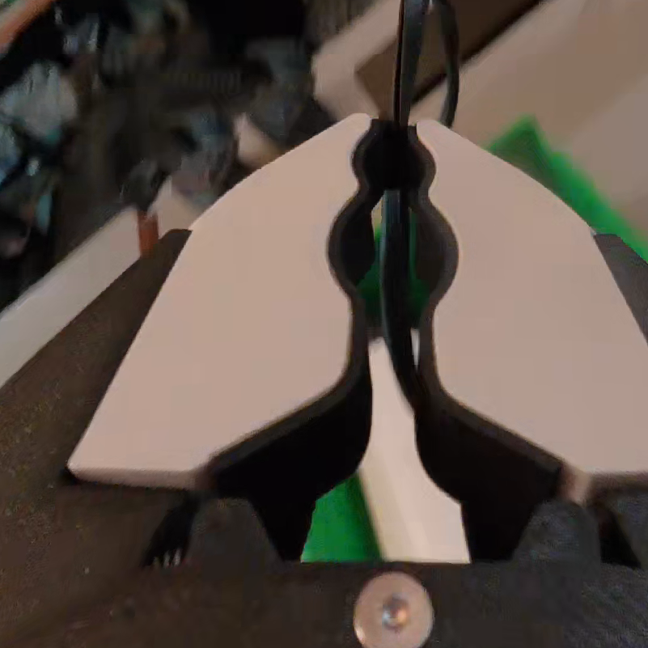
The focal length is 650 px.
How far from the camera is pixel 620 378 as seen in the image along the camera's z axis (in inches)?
2.88

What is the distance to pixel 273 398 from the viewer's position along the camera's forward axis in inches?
3.00

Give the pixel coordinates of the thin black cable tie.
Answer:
(414,59)

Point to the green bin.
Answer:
(553,168)

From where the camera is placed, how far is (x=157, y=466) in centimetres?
7.2

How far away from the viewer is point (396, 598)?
59 mm

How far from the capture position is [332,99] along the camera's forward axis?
2.090 feet
